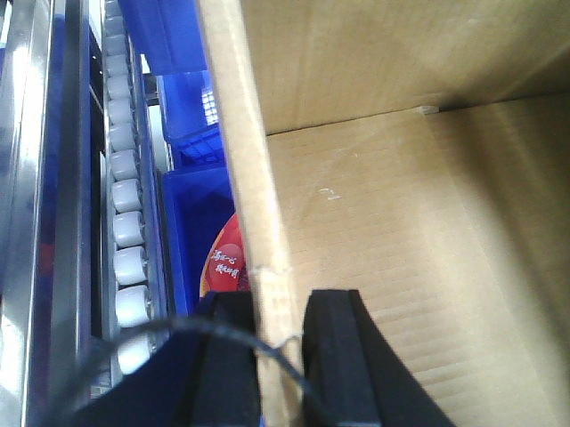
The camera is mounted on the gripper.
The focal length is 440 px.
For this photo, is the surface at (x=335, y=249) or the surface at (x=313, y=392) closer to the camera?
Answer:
surface at (x=313, y=392)
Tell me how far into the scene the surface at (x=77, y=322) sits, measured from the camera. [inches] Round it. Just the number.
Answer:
14
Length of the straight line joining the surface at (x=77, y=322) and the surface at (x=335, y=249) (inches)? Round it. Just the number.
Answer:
9
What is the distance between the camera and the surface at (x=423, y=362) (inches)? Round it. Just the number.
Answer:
11
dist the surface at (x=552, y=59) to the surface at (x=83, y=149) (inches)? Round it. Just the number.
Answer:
16
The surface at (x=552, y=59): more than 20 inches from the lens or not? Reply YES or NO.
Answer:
NO
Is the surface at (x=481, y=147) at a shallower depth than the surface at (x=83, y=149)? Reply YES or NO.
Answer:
YES
